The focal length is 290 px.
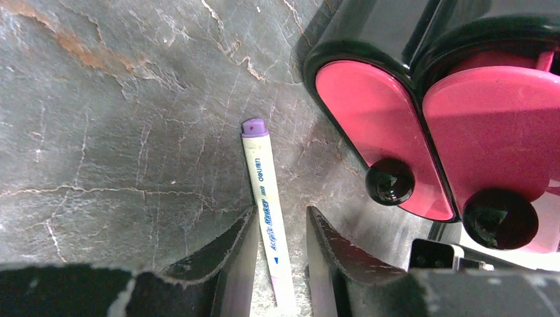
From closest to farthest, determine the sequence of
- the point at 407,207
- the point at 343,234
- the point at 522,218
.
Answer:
the point at 343,234, the point at 522,218, the point at 407,207

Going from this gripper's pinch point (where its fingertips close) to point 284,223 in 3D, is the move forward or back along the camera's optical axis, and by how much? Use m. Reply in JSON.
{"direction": "forward", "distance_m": 0.023}

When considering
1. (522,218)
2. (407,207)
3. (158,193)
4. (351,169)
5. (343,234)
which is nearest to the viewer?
(343,234)

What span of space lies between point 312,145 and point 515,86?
0.339 ft

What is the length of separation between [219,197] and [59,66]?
0.078 m

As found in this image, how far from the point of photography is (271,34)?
13.8 cm

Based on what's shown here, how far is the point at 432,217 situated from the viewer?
0.229 metres

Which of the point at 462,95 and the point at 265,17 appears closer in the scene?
the point at 462,95

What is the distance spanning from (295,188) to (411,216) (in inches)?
8.36

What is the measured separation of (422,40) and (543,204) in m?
0.100

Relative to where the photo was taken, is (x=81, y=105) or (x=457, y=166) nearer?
(x=81, y=105)

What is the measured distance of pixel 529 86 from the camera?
0.091 m

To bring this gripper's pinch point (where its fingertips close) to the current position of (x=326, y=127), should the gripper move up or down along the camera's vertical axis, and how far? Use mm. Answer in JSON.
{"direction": "up", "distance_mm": 39}

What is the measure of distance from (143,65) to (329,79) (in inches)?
3.27

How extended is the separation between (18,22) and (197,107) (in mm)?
58

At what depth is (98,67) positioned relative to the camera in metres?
0.092

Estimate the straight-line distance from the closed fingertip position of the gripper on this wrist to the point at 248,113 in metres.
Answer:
0.045

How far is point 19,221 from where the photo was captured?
0.283 ft

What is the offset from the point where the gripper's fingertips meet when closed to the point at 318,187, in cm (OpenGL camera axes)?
(2.5, 0.0, -4.0)

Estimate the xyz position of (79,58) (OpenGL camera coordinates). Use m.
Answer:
(-0.064, 0.032, -0.088)

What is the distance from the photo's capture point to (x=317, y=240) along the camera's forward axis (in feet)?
0.325

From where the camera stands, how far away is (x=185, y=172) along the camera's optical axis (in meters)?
0.121

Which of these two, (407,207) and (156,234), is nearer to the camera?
(156,234)

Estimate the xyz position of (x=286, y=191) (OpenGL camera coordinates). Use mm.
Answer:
(1, -19, -168)

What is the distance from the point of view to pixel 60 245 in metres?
0.095

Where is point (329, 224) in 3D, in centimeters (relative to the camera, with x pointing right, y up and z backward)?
(1.5, -2.2, -9.5)

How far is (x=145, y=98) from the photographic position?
0.342 ft
